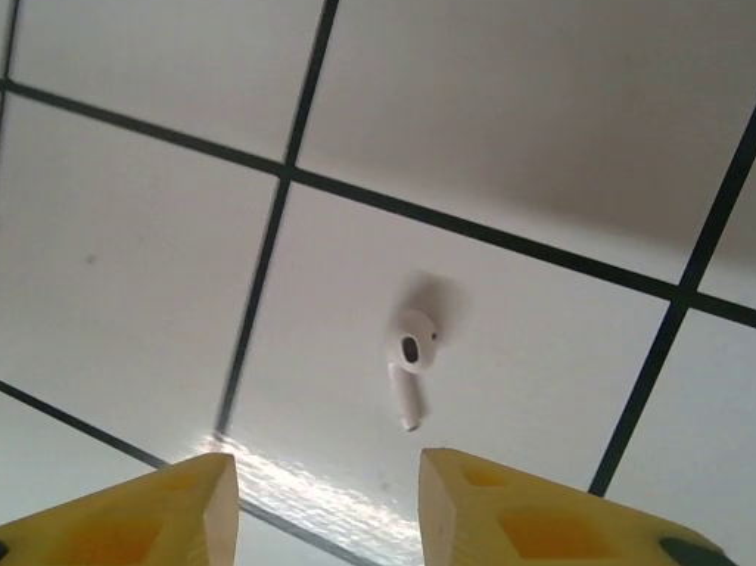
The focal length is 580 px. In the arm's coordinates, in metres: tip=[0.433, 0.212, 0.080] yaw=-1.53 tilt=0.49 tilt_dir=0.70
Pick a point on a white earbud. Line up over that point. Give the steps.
White earbud: pixel (411, 341)
Spot straight below the gripper: (401, 376)
Error right in the image ~ 0.004 m
Error up in the image ~ 0.012 m
Image right, in the arm's axes = (cos(yaw), sin(yaw)) = (cos(-1.53), sin(-1.53)) = (0.041, -0.999)
Image up, in the arm's axes = (-sin(yaw), cos(yaw)) = (0.999, 0.041)
Move = error right * image right + error up * image up = 0.004 * (0.041, -0.999) + 0.012 * (0.999, 0.041) = (0.012, -0.004) m
New position = tip + move = (0.433, 0.212) + (0.012, -0.004) = (0.445, 0.208) m
Distance to move = sqrt(0.012**2 + (-0.004)**2) = 0.013 m
Lined up before the move (within 0.02 m)? 0.013 < 0.02, so yes
